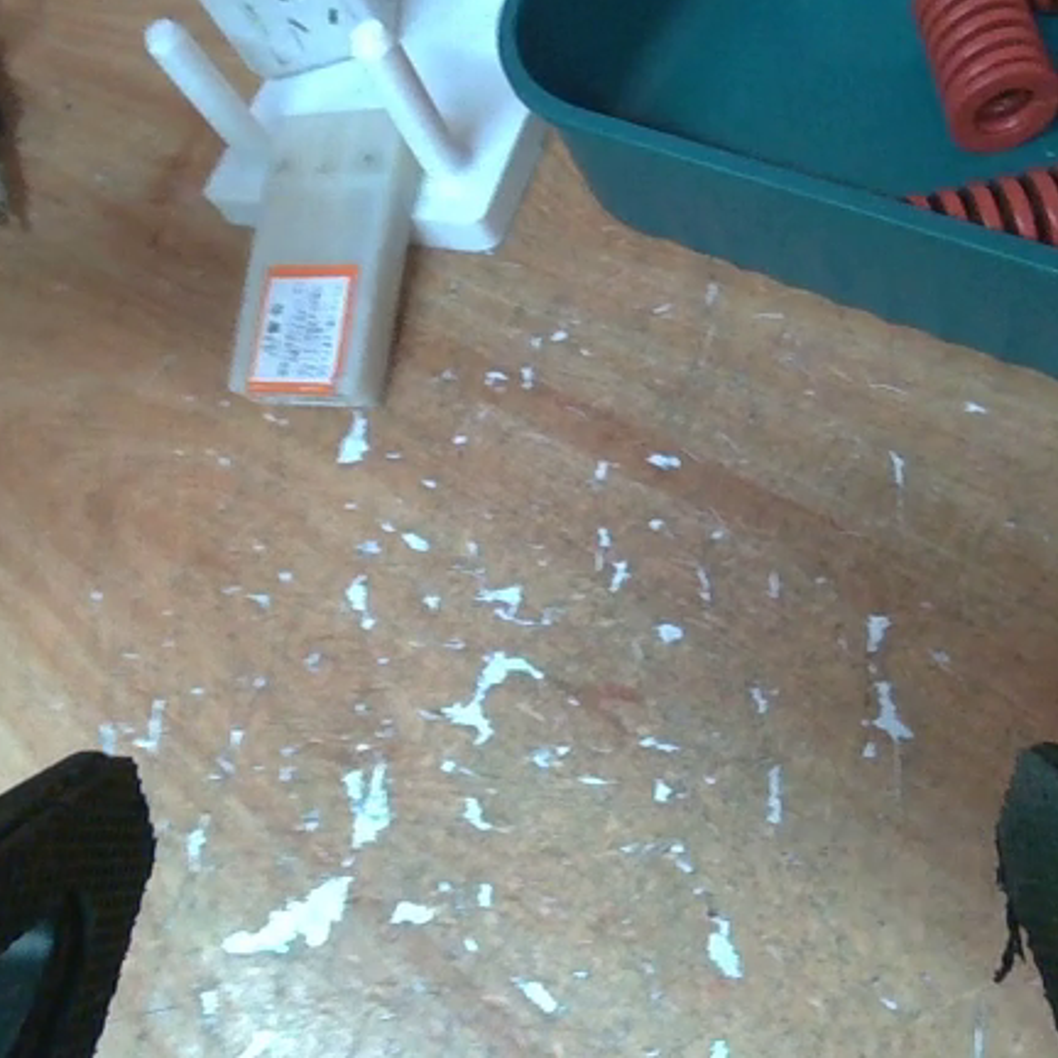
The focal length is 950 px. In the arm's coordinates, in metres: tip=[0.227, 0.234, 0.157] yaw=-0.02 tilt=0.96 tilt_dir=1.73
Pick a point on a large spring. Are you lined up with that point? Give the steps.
Large spring: at (983, 42)
Going straight down, the gripper lands at: (745, 881)
Offset right in the image ≈ 0.087 m
Offset up in the image ≈ 0.207 m
Image right, in the arm's axes = (cos(yaw), sin(yaw)) = (cos(-0.02), sin(-0.02)) = (1.000, -0.020)
Image up, in the arm's axes = (-sin(yaw), cos(yaw)) = (0.020, 1.000)
Move = offset right × image right + offset up × image up = 0.087 × (1.000, -0.020) + 0.207 × (0.020, 1.000) = (0.091, 0.205) m
New position = tip + move = (0.227, 0.234) + (0.091, 0.205) = (0.318, 0.439) m
Distance to move = √(0.091² + 0.205²) = 0.224 m
Lined up (within 0.02 m)? 0.224 ≥ 0.02, so no
